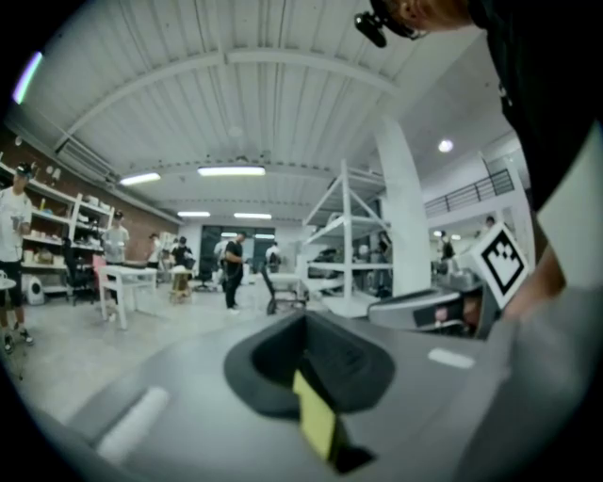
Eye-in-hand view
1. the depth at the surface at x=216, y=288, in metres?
4.04 m.
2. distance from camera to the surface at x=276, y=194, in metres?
3.87 m.
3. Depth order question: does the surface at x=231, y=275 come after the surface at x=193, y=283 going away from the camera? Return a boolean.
False
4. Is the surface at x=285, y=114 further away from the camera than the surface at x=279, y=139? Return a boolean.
False
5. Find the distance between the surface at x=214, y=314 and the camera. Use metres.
2.21 m.
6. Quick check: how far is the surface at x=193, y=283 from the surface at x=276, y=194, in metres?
4.09 m.
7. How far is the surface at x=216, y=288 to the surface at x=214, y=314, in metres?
2.18 m.
